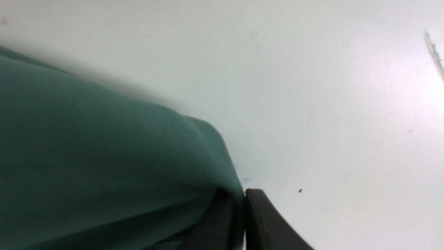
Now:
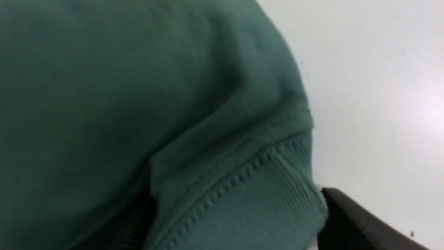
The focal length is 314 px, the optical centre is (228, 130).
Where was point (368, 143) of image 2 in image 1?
[285, 120]
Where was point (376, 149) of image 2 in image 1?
[290, 126]
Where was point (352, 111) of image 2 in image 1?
[280, 91]
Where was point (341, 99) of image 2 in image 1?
[274, 78]
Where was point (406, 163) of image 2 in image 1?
[310, 141]
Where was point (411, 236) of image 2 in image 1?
[299, 192]
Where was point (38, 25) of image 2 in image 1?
out of view
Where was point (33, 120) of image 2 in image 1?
out of view
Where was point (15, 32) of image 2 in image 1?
out of view
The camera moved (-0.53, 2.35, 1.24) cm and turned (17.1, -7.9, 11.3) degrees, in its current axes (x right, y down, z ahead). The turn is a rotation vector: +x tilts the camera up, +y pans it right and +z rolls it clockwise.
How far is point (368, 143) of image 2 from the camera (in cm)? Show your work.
In image 1: (285, 120)
Lens distortion: small
Without the rotation = (285, 120) rotated by (-17.1, 7.9, -11.3) degrees = (340, 200)
Parallax in y = 200 − 143 = 57 px
Pixels from centre = 200 − 130 = 70 px
Depth = (focal length × move down − pixels from centre × move ahead) ÷ parallax = (314 × 2.35 − 70 × 1.24) ÷ 57 = (737.9 − 86.8) ÷ 57 = 651.1 ÷ 57 = 11.4 cm
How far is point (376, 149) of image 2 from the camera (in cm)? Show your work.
In image 1: (290, 126)
Lens distortion: small
Without the rotation = (290, 126) rotated by (-17.1, 7.9, -11.3) degrees = (347, 206)
Parallax in y = 206 − 149 = 57 px
Pixels from centre = 206 − 130 = 76 px
Depth = (focal length × move down − pixels from centre × move ahead) ÷ parallax = (314 × 2.35 − 76 × 1.24) ÷ 57 = (737.9 − 94.24) ÷ 57 = 643.66 ÷ 57 = 11.3 cm
